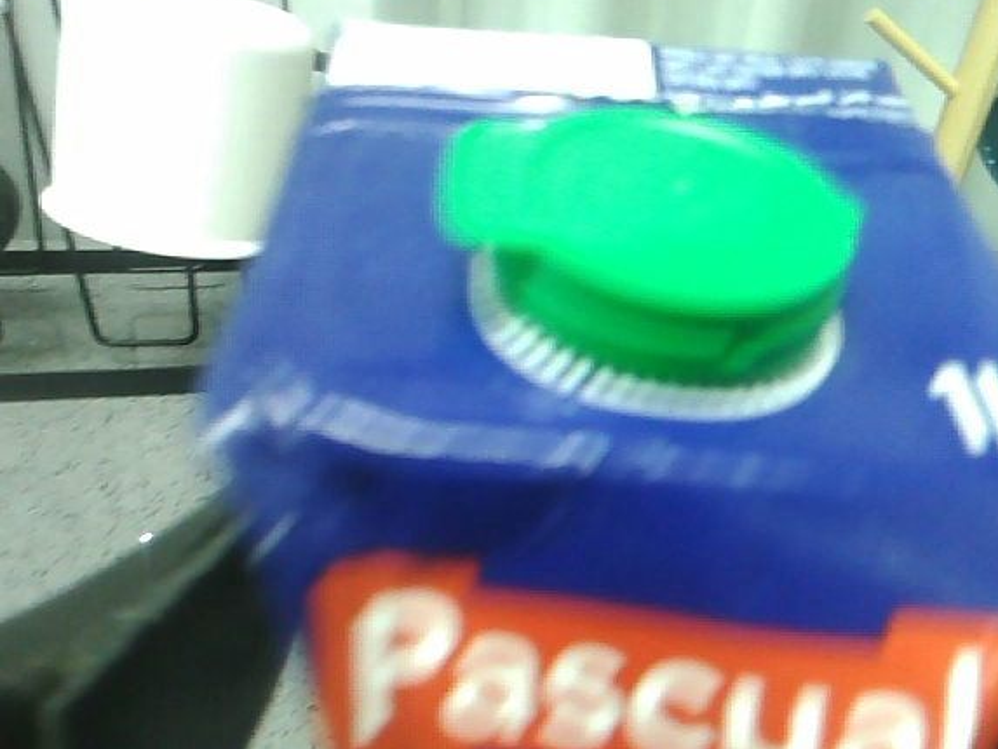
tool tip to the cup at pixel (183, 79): 24 cm
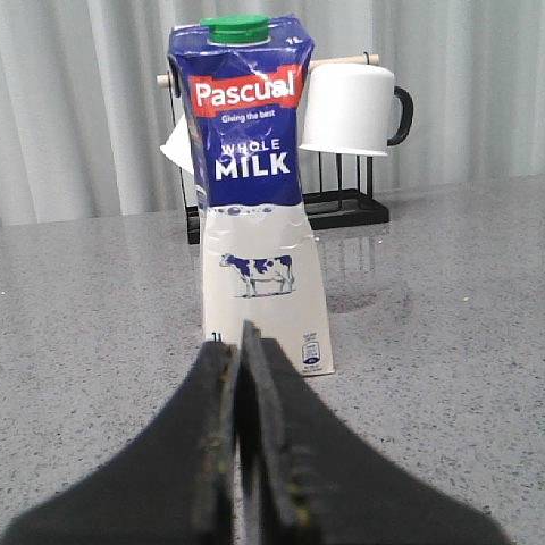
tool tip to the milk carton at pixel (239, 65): 19 cm
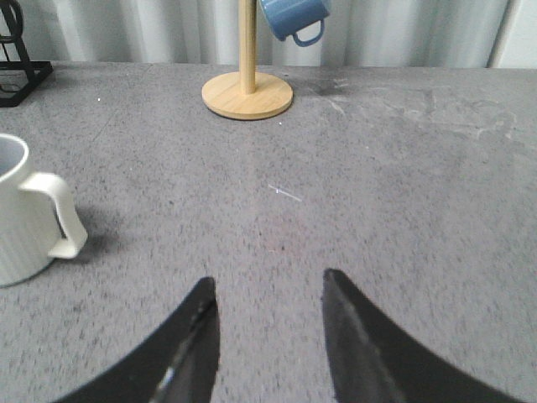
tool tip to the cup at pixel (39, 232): 26 cm
